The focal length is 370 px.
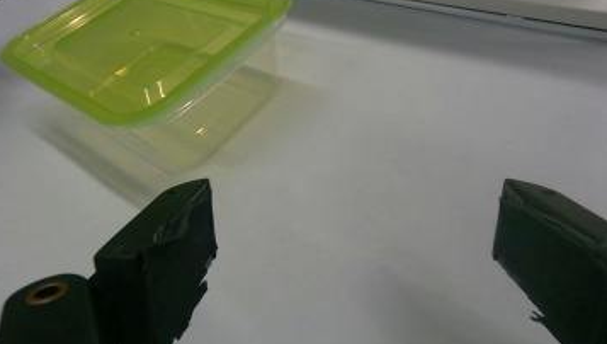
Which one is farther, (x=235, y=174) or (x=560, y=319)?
(x=235, y=174)

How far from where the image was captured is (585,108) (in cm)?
17.3

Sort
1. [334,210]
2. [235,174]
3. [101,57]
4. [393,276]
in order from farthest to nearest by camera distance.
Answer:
[101,57] → [235,174] → [334,210] → [393,276]

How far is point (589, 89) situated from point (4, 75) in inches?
16.23

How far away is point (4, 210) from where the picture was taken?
216 millimetres

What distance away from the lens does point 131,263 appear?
65 mm

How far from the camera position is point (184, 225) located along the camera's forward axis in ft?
0.257

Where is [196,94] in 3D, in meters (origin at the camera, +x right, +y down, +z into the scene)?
(-0.047, -0.034, 0.166)

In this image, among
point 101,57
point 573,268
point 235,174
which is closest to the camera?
point 573,268

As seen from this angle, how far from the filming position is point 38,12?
38.7cm

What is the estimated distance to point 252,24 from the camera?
183mm

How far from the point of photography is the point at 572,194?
0.149 metres

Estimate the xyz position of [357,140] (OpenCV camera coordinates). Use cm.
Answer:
(2.9, -1.6, 19.3)

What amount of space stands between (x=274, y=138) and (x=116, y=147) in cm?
10.0

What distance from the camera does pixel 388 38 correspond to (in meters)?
0.240

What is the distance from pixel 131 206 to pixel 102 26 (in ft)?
0.401

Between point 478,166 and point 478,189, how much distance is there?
1.3 cm

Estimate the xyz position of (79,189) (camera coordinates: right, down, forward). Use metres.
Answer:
(-0.126, 0.010, 0.214)

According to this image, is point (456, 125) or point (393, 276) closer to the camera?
point (393, 276)

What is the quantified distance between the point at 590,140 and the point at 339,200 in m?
0.119

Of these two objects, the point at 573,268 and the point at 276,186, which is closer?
the point at 573,268

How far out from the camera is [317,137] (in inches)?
7.88

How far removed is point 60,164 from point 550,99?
0.914 feet
